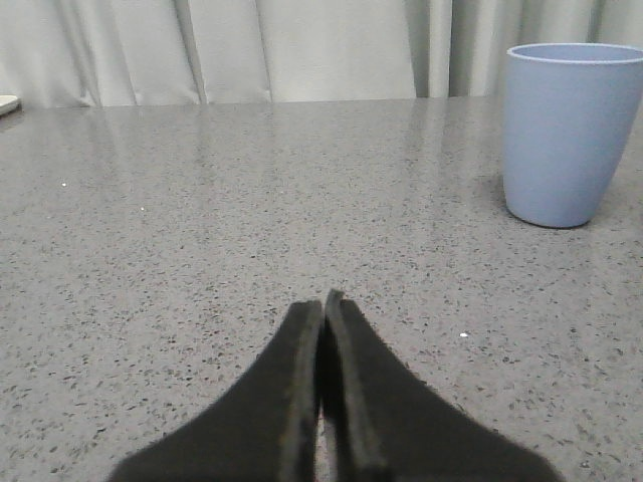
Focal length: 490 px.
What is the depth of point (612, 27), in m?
0.668
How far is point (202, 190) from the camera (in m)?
0.396
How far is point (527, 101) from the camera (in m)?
0.288
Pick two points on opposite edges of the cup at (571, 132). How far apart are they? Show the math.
True size ≈ 12.0 cm
Edge pixels: (568, 227), (575, 43)
Apparent size = sqrt((575 - 568)^2 + (227 - 43)^2) = 184 px
